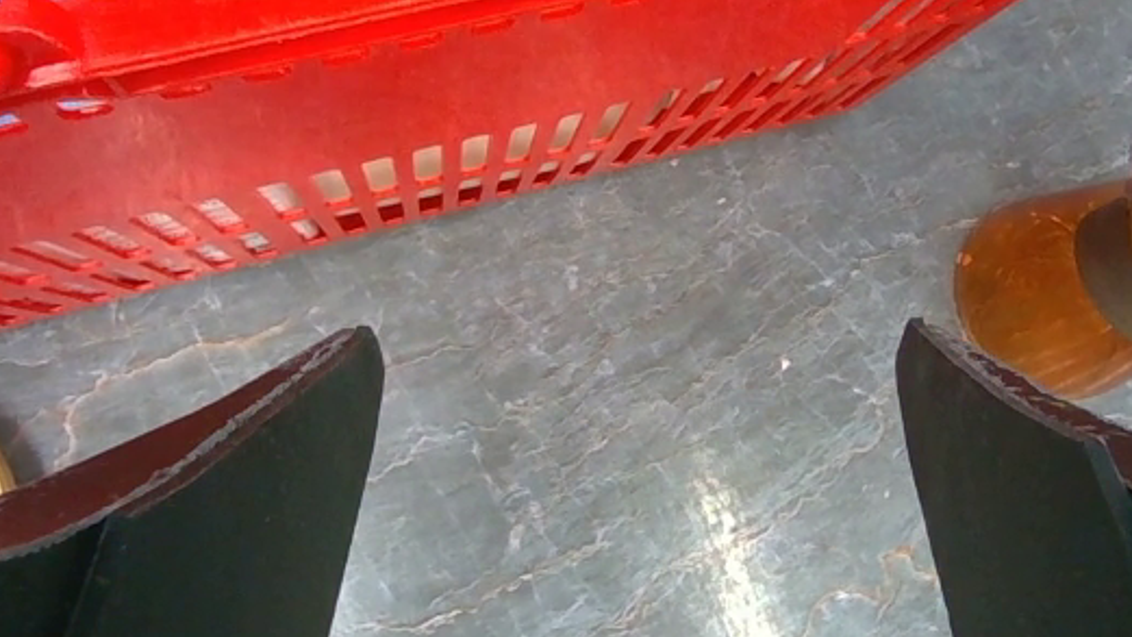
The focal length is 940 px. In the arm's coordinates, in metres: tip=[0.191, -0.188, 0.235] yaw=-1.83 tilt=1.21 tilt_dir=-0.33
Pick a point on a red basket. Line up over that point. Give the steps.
Red basket: at (18, 157)
Where the gripper would land: (532, 466)
Offset right in the image ~ -0.120 m
Offset up in the image ~ 0.046 m
Image right, in the arm's axes = (cos(yaw), sin(yaw)) = (cos(-1.83), sin(-1.83)) = (-0.256, -0.967)
Image up, in the arm's axes = (-sin(yaw), cos(yaw)) = (0.967, -0.256)
Move = offset right * image right + offset up * image up = -0.120 * (-0.256, -0.967) + 0.046 * (0.967, -0.256) = (0.075, 0.104) m
Goal = tip + move = (0.191, -0.188) + (0.075, 0.104) = (0.266, -0.084) m
Length of the move = sqrt(0.075**2 + 0.104**2) = 0.128 m
Lined up already (within 0.02 m)? 0.128 >= 0.02, so no
